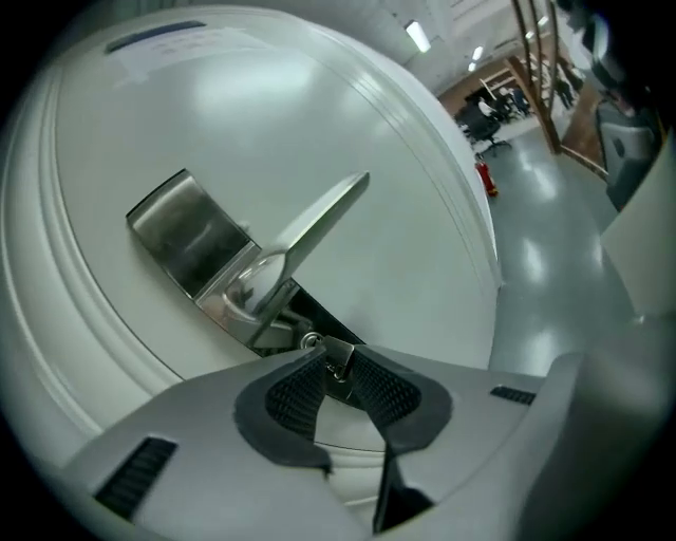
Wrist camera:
A string stretched from the handle at (318, 223) to the surface at (405, 310) would measure 200 mm.
The handle at (318, 223) sits 86 mm from the camera.
The picture puts the surface at (350, 404) at a depth of 148 mm.
Between the surface at (235, 218) and the surface at (415, 321), the one more in the foreground is the surface at (235, 218).
The surface at (216, 215) has a depth from the camera of 108 mm.
